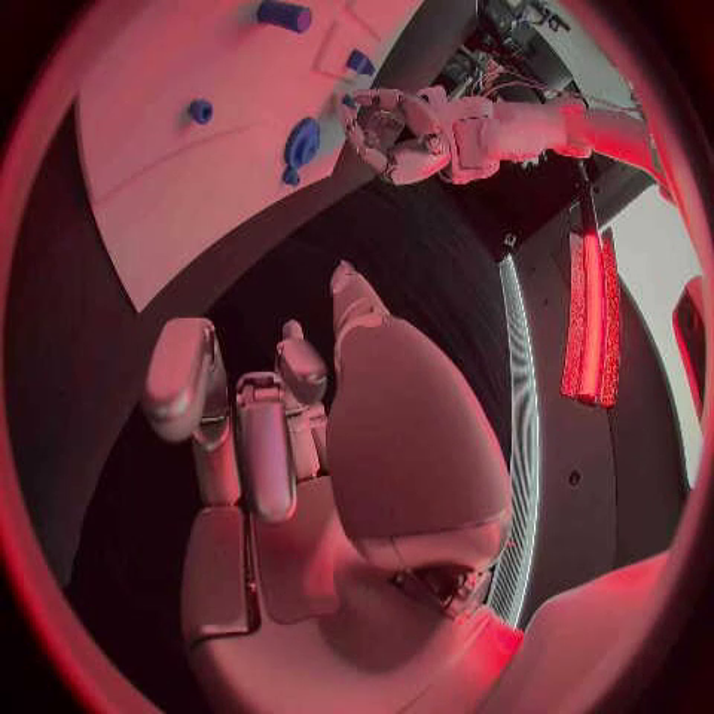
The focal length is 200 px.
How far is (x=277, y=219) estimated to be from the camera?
0.31 meters

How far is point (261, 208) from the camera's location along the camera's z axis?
242 millimetres

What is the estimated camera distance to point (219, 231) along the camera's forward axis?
0.633 ft

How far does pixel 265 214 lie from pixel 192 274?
0.14 m

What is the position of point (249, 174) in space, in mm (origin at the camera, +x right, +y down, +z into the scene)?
(-117, -167, 176)

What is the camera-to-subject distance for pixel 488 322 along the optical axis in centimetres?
175.8

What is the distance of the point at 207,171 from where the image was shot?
12.3 centimetres

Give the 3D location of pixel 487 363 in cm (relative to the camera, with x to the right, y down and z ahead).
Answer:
(118.7, 5.5, 151.9)

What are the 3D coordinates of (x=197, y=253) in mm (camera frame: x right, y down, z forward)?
(-178, -95, 179)

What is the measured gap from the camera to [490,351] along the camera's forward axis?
1.61 m

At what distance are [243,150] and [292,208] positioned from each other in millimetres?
197

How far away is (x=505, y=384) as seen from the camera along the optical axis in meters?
1.65

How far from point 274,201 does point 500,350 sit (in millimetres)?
2262

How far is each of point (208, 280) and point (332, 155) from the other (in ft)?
0.94

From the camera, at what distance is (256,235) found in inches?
11.08

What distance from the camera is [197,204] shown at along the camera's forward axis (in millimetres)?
136

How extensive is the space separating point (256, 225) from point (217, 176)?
0.419 feet

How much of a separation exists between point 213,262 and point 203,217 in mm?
72
